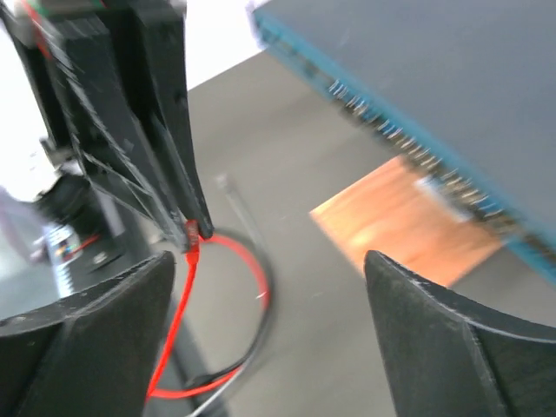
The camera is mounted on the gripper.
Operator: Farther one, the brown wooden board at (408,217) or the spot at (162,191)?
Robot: the brown wooden board at (408,217)
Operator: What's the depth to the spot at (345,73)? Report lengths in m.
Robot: 0.314 m
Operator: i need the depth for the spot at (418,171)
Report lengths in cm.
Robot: 28.7 cm
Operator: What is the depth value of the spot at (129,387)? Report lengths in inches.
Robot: 4.0 in
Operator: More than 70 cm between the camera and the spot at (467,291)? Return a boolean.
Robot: false
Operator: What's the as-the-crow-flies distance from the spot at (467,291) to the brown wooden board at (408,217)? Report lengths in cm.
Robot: 13.8 cm
